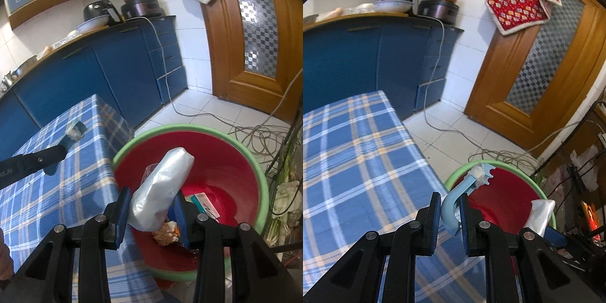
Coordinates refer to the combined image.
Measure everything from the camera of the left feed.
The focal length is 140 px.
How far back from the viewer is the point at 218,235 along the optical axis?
0.190ft

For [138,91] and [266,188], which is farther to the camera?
[138,91]

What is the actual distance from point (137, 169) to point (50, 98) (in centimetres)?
64.1

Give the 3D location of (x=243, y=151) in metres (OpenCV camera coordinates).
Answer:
(0.138, -0.001, 0.185)

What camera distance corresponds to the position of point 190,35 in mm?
868

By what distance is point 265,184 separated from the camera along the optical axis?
13.4 centimetres

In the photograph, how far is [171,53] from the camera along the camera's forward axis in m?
0.998

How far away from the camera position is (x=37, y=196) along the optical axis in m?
0.209

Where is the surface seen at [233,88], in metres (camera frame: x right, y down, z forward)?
(0.658, -0.515, 0.940)

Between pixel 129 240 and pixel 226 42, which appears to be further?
pixel 226 42

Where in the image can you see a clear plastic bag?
(163, 184)

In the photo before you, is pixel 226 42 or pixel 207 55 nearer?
pixel 226 42

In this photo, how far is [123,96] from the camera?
0.892m

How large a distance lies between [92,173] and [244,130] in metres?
1.005

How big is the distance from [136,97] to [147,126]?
25.8 centimetres

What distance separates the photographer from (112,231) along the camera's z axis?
68mm

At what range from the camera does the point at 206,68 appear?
3.419ft

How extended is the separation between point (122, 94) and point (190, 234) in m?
0.942
